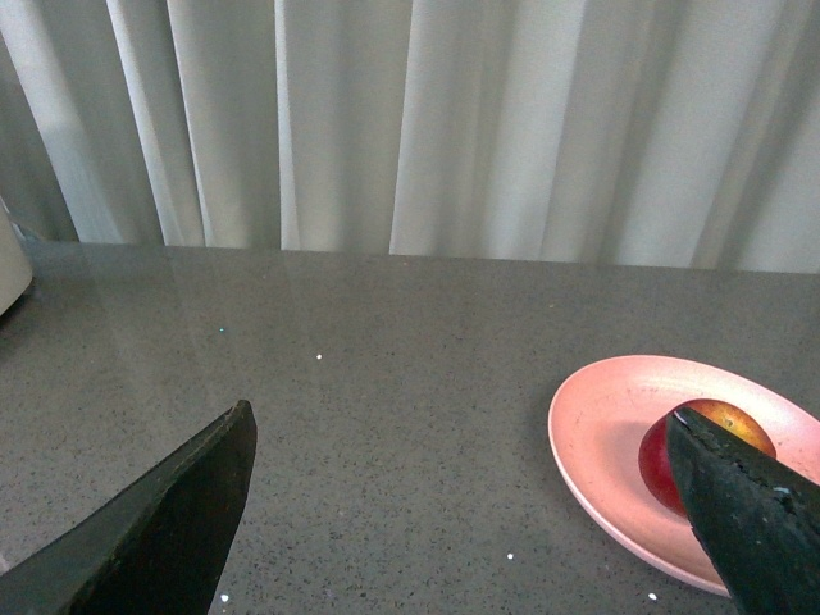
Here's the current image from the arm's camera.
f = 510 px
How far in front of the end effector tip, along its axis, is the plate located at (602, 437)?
240 millimeters
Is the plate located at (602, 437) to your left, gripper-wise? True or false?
false
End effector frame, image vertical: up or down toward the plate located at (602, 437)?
down
